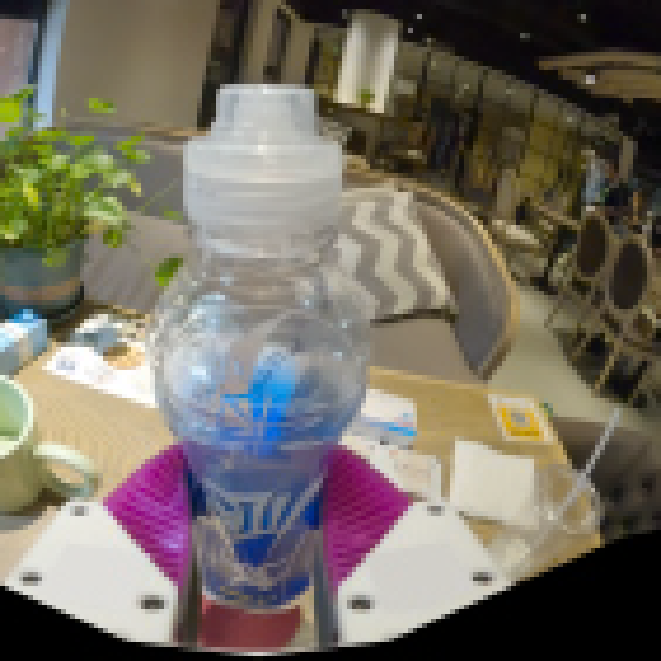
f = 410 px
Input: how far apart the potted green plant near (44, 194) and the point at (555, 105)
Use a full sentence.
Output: The distance from the potted green plant near (44, 194) to the point at (555, 105) is 22.9 feet.
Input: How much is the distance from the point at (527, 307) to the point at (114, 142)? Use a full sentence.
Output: The estimated distance from the point at (114, 142) to the point at (527, 307) is 10.9 feet.
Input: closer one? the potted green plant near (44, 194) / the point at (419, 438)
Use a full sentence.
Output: Looking at the potted green plant near (44, 194) and the point at (419, 438), what sits nearer the lens is the potted green plant near (44, 194).
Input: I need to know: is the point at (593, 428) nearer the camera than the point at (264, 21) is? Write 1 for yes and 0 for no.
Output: 1
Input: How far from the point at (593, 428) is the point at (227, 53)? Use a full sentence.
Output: From the point at (227, 53) to the point at (593, 428) it is 13.5 feet.
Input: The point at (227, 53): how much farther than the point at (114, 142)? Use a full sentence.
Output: Depth-wise, the point at (227, 53) exceeds the point at (114, 142) by 6.5 feet.
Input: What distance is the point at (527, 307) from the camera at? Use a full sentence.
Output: Along the camera's viewing axis, the point at (527, 307) is 10.8 feet out.
